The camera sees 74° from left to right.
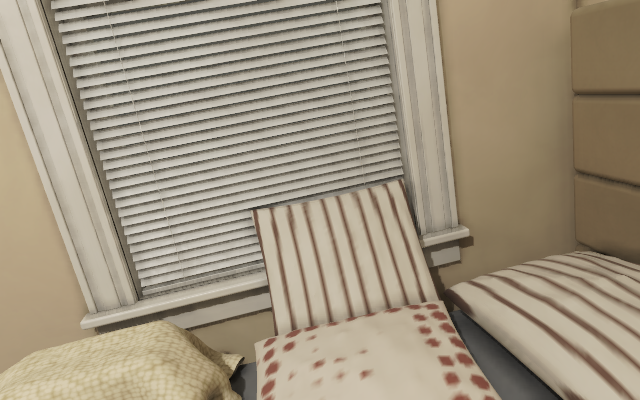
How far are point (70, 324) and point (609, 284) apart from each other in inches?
50.46

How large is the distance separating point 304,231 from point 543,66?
32.11 inches

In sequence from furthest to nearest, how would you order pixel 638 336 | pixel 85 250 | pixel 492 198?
pixel 492 198 → pixel 85 250 → pixel 638 336

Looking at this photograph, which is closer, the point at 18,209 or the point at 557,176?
the point at 18,209

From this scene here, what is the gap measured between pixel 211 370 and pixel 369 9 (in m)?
0.941

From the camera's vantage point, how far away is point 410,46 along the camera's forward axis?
110.9 centimetres

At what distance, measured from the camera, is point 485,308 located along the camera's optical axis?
0.929m

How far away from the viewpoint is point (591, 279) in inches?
33.62

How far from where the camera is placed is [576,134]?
1.133m

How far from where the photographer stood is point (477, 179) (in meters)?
1.251

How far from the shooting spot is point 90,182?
1.049 m

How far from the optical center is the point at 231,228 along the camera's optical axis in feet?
3.865

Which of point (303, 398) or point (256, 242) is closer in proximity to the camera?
point (303, 398)

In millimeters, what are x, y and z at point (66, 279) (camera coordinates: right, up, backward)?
(-663, -208, -1119)

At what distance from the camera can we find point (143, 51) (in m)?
1.038

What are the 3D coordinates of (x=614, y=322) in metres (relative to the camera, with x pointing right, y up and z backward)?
(0.499, -0.208, -0.725)

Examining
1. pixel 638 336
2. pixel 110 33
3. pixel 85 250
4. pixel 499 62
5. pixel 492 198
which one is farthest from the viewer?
pixel 492 198

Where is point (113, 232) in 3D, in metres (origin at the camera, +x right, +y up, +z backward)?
(-0.528, -0.083, -1.094)

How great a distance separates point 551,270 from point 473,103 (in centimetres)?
49.8

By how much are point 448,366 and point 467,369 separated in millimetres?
35

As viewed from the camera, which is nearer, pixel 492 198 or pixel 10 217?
pixel 10 217

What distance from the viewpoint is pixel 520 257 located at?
134.0 cm

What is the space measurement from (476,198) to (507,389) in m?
0.579
